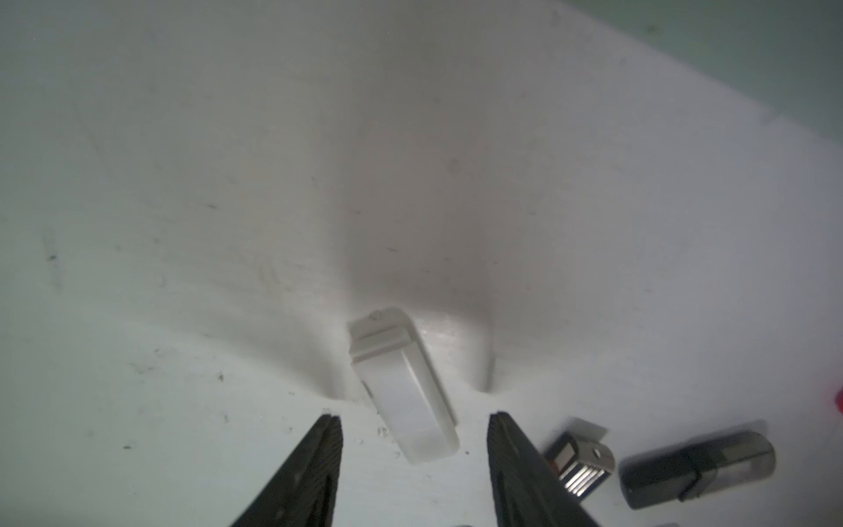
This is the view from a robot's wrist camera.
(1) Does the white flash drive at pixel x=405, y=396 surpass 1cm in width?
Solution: Yes
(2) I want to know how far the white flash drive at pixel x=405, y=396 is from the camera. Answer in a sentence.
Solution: The white flash drive at pixel x=405, y=396 lies at roughly 99mm from the camera.
